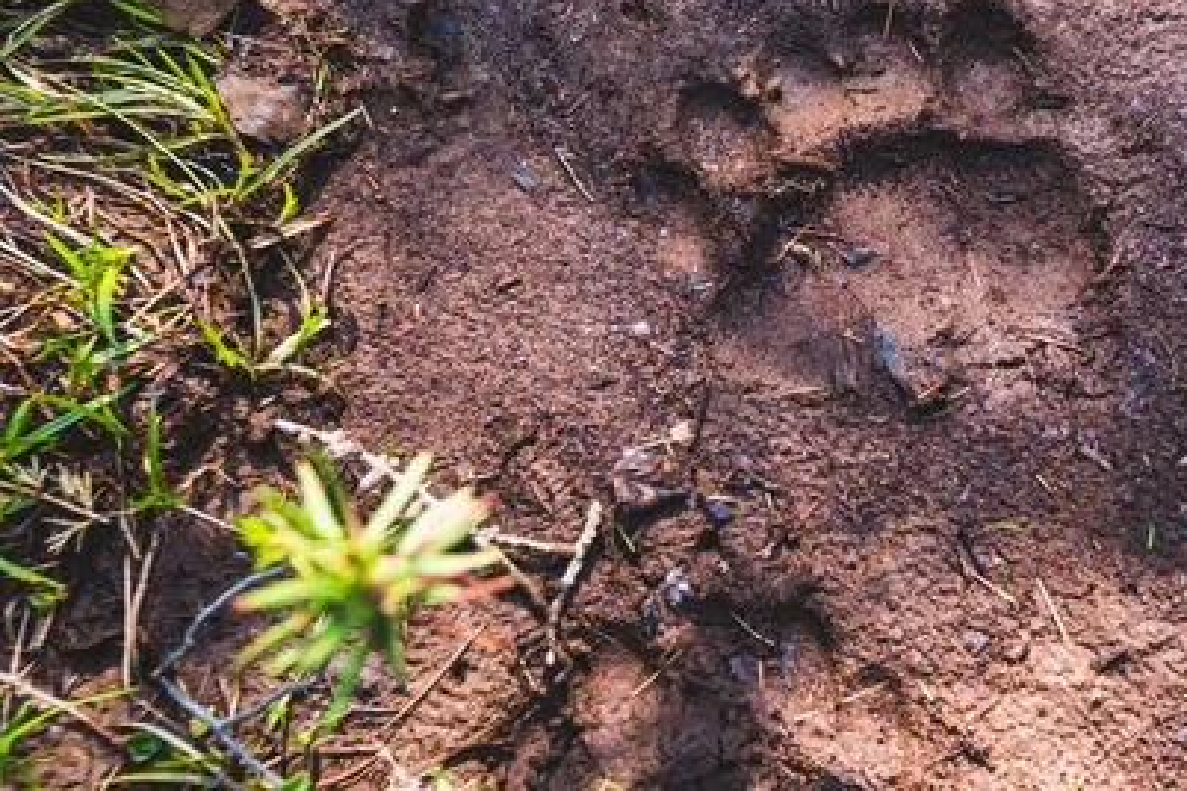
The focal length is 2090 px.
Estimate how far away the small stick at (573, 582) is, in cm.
64.4
